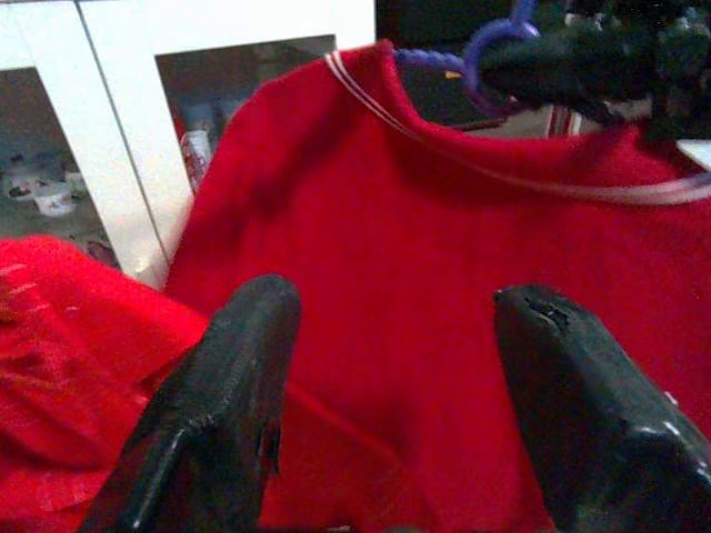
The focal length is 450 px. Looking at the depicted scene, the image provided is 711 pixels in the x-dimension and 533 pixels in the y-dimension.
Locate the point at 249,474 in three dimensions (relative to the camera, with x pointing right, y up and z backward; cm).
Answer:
(-1.7, -3.1, -6.8)

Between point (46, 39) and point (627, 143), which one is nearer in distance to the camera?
point (627, 143)

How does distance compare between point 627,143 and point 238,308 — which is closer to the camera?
point 238,308

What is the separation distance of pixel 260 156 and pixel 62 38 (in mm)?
339

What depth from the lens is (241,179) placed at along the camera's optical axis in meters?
0.360

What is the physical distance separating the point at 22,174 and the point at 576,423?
85.6 centimetres

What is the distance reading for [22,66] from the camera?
49.5cm

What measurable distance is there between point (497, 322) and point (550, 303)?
0.073ft

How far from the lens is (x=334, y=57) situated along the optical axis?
0.892 ft

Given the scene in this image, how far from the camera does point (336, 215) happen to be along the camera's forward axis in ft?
1.064

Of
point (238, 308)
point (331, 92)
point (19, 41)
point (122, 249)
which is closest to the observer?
point (238, 308)

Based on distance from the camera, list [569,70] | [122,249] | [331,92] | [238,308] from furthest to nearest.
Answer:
[122,249] > [331,92] > [569,70] > [238,308]

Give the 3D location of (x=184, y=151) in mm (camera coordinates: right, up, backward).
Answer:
(-260, 170, -673)

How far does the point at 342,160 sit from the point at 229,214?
124 mm

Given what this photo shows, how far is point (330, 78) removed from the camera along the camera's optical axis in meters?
0.279

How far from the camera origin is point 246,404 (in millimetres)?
65

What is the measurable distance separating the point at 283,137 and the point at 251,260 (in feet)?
0.351

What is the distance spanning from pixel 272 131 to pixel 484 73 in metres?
0.167

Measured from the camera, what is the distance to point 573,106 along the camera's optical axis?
0.660 ft

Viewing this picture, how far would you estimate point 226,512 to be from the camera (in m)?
0.064

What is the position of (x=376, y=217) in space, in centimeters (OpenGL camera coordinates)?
(1.1, 3.2, -30.0)

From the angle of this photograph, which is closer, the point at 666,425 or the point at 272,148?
the point at 666,425

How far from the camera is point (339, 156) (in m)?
0.304
